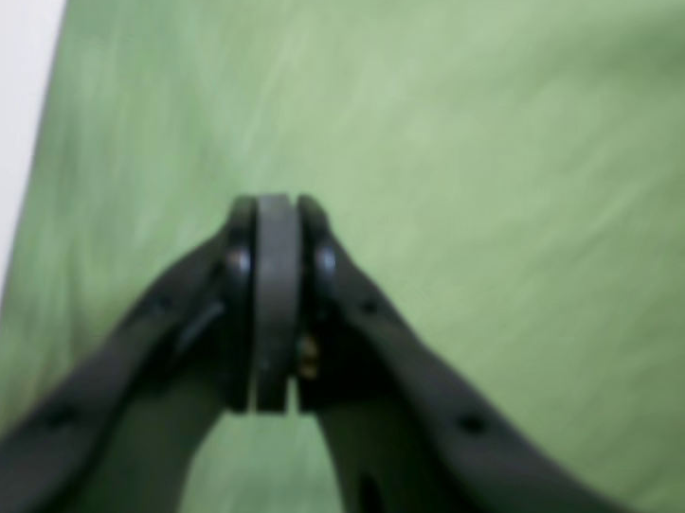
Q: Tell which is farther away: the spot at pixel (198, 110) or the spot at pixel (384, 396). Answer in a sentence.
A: My answer is the spot at pixel (198, 110).
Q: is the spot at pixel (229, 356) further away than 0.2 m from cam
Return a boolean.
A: False
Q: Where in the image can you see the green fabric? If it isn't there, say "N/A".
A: (503, 149)
